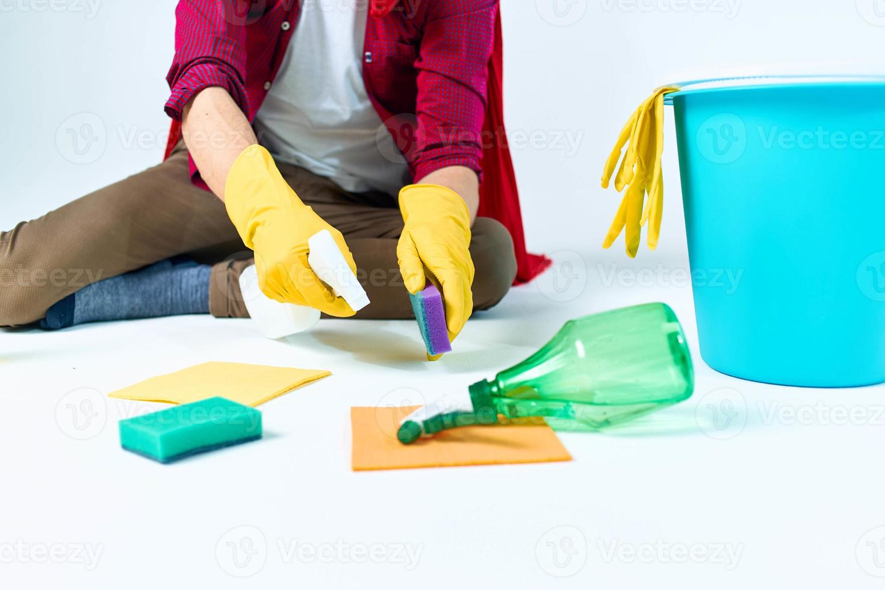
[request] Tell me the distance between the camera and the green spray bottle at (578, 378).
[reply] 108.3 cm
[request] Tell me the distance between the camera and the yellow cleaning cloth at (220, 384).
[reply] 125.4 cm
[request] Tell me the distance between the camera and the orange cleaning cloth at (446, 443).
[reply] 109.1 cm
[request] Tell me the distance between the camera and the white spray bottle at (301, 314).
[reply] 144.9 cm
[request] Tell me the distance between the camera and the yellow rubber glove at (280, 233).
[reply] 125.4 cm
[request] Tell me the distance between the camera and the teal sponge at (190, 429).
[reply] 106.7 cm
